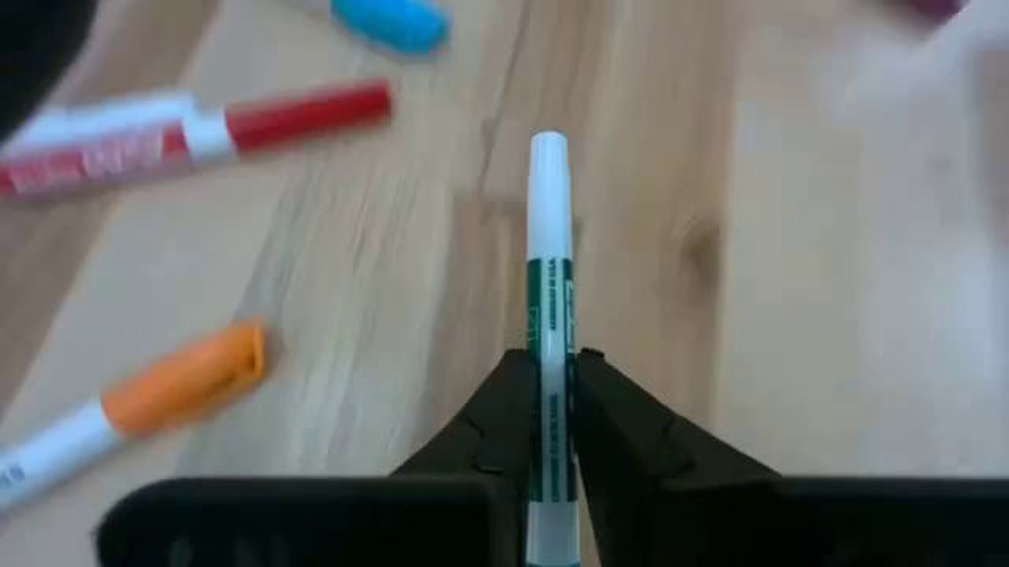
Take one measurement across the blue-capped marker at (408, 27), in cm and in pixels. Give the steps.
Physical size ≈ 3.3 cm
Edge pixels: (349, 27), (448, 27)
Size in pixels = 448 − 349 = 99 px
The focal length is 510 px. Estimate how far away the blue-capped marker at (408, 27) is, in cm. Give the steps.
Depth = focal length × physical size / size in pixels = 510 × 3.3 / 99 = 17.0 cm
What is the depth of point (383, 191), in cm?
14.9
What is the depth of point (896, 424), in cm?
14.1
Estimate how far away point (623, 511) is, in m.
0.071
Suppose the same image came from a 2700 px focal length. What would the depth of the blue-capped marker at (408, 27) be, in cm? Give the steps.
Depth = focal length × physical size / size in pixels = 2700 × 3.3 / 99 = 90.0 cm
